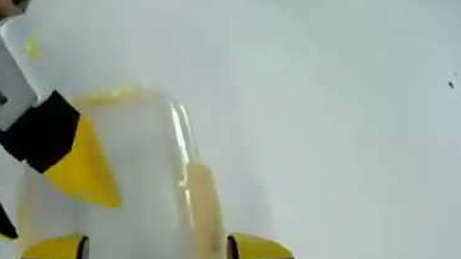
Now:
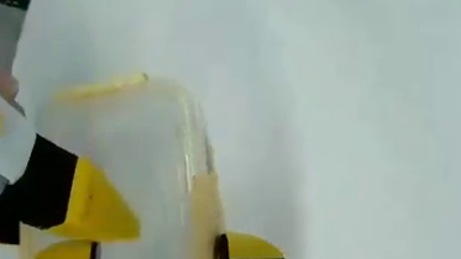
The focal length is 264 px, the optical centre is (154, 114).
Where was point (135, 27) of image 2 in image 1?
[120, 51]
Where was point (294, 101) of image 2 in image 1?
[267, 107]
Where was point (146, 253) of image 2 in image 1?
[137, 255]
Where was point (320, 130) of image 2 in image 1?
[293, 129]
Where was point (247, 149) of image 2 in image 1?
[227, 151]
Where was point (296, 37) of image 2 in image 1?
[265, 53]
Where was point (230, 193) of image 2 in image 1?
[214, 190]
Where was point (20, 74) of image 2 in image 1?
hidden
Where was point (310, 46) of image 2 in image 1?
[278, 60]
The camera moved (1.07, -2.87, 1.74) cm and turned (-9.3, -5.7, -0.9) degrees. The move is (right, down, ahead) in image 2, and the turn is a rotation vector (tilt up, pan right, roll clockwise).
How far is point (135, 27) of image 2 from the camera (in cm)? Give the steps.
In image 1: (120, 51)
Lens distortion: small
Corrected for the turn = (120, 51) rotated by (9.3, 5.7, 0.9) degrees = (147, 4)
Disparity in y = 4 - 27 = -23 px
Pixels from centre = 4 - 114 = -110 px
Depth = (focal length * move down - pixels from centre * move ahead) / disparity = (264 * (-2.87) - (-110) * 1.74) / (-23) = (-757.68 - (-191.4)) / (-23) = -566.28 / (-23) = 24.6 cm
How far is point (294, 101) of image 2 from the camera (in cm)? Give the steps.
In image 1: (267, 107)
Lens distortion: too large to triangulate
Estimated depth ~ 18.6 cm
